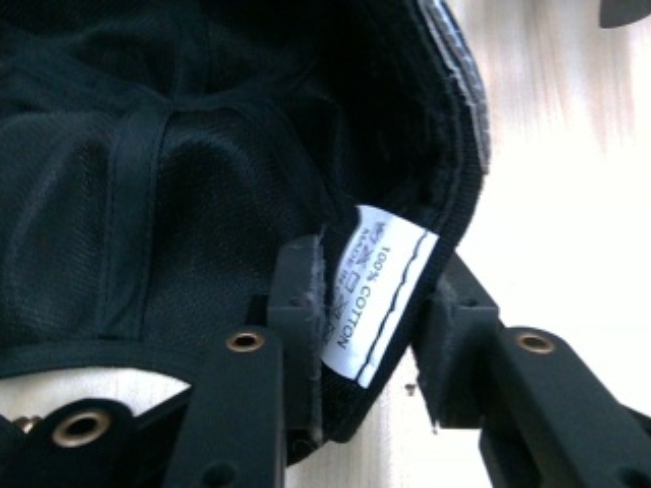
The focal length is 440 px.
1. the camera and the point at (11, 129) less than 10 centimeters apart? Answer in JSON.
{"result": false}
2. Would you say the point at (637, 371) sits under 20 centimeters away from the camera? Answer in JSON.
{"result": true}
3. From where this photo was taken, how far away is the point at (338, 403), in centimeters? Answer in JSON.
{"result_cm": 8.7}
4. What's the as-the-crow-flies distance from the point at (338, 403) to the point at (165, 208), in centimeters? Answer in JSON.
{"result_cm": 9.9}
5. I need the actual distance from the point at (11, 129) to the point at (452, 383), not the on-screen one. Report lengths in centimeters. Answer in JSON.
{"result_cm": 17.8}
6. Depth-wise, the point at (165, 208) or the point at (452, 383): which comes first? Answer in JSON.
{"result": "point at (452, 383)"}
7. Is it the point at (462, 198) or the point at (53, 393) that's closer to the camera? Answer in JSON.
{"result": "point at (462, 198)"}
